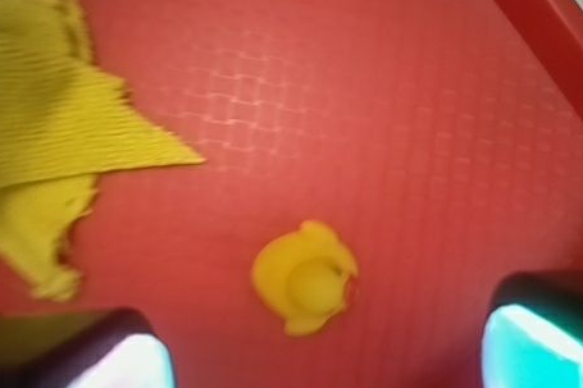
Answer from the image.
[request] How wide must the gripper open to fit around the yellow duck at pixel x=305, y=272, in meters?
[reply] 0.032 meters
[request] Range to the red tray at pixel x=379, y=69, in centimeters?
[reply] 15.9 centimeters
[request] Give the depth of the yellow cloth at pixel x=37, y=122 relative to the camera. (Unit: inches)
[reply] 5.2 inches
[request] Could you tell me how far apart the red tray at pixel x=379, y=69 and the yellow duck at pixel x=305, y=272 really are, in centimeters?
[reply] 8.0 centimeters
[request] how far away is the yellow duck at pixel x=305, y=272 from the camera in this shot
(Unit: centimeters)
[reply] 12.5 centimeters
